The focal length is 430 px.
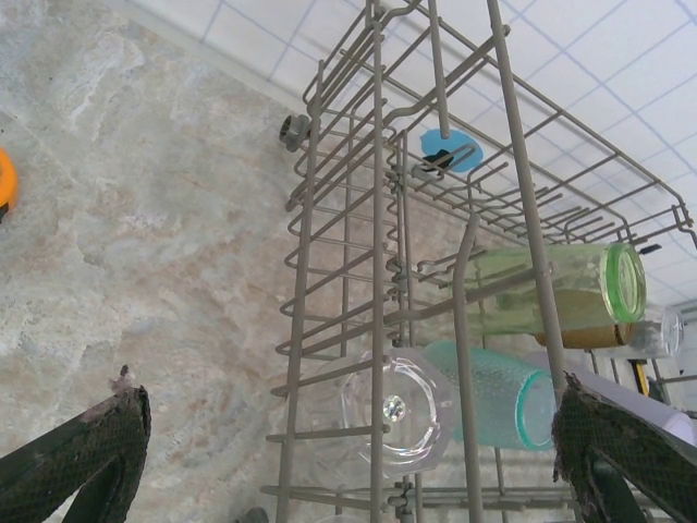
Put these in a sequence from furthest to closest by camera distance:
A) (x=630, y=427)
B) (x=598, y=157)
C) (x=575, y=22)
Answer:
(x=598, y=157) > (x=575, y=22) > (x=630, y=427)

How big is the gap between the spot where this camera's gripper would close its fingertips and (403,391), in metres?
0.141

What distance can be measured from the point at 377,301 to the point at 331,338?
0.148 metres

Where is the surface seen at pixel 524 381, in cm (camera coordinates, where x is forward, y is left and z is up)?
(28.0, -11.7, -7.8)

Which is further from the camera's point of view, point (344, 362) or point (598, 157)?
point (598, 157)

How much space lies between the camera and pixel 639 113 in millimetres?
465

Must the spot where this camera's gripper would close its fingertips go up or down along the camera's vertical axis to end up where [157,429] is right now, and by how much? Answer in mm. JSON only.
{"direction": "down", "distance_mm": 74}

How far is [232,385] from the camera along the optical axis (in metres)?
0.308

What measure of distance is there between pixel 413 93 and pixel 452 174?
0.442ft

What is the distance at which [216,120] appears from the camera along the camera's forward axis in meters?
0.388

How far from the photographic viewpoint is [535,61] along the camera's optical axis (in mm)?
424

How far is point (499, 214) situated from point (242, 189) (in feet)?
1.163

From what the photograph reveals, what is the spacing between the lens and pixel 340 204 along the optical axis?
0.434 m

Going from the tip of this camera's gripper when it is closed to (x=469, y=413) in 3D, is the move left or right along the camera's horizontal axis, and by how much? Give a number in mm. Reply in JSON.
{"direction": "right", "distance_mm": 41}

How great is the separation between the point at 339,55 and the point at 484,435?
378 millimetres

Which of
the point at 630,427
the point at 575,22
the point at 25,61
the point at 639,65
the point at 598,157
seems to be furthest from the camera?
the point at 598,157

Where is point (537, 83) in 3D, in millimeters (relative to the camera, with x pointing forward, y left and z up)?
(446, -200, 190)

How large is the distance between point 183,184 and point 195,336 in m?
0.125

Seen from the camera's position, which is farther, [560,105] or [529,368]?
[560,105]

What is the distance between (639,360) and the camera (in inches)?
25.11

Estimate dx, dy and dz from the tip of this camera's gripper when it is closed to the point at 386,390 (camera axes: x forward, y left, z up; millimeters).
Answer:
(128, -19, -34)

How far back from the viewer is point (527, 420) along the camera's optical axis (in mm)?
280

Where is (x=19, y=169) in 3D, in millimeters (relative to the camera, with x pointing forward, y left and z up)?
(283, 220, 63)

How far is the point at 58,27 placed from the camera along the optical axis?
336 millimetres

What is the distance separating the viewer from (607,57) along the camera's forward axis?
0.413m

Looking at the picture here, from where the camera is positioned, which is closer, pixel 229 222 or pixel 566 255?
pixel 566 255

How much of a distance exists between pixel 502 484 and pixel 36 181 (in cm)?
46.8
